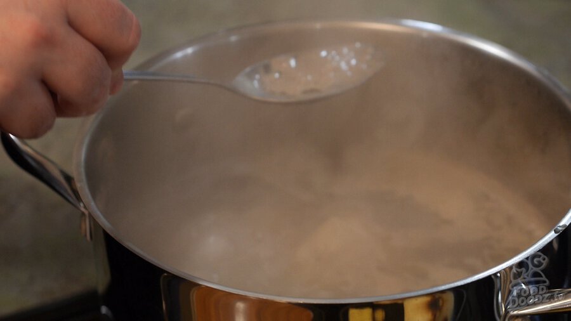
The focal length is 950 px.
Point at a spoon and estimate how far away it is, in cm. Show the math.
Pixel: (290, 74)
Edges: (127, 80), (382, 65)
Size in the image = √((382 - 127)² + (80 - 65)²) = 255 px
Real size ≈ 12.5 cm
Distance = focal length · real size / size in the image = 950 · 12.5 / 255 = 46.6 cm
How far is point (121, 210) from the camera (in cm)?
42.1
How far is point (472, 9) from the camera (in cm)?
61.2
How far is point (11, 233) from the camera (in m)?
0.438
